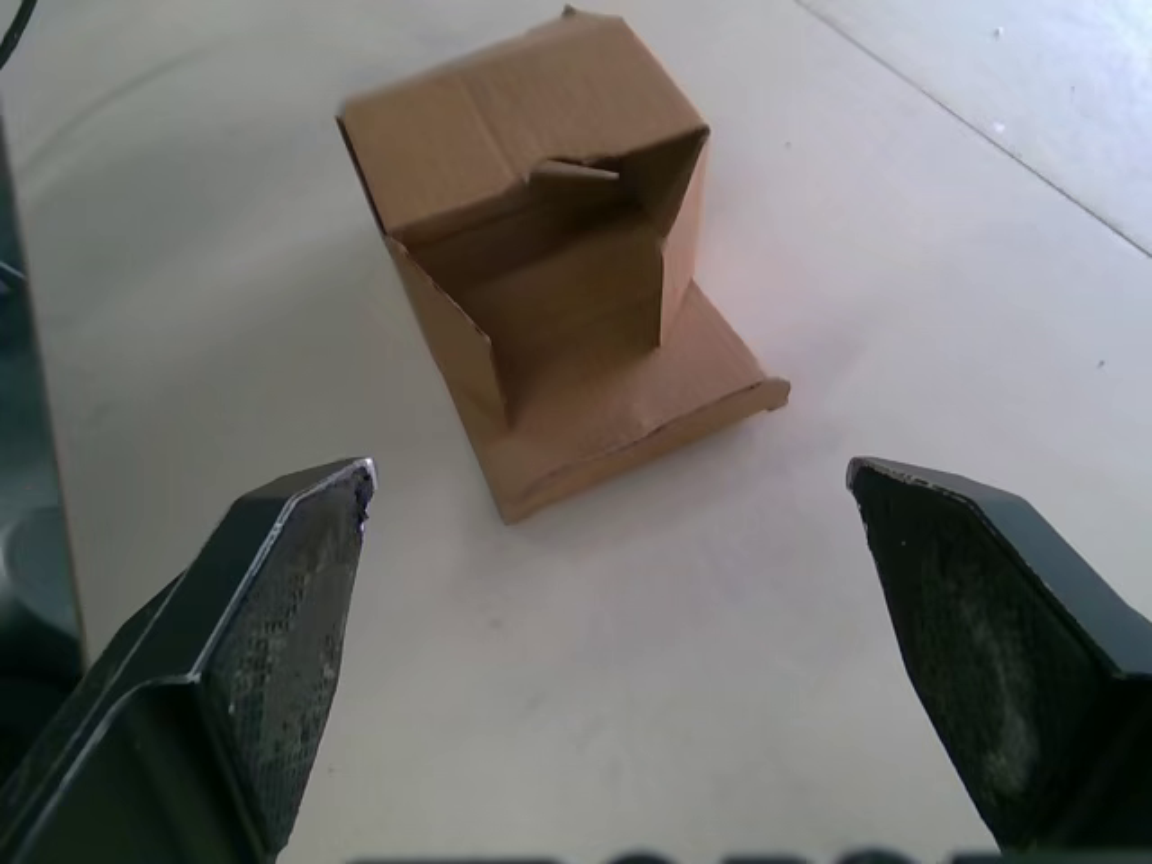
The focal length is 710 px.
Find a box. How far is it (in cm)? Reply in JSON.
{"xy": [530, 170], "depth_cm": 19.6}
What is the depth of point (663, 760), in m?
0.174
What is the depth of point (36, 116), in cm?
33.1
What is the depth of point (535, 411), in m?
0.222
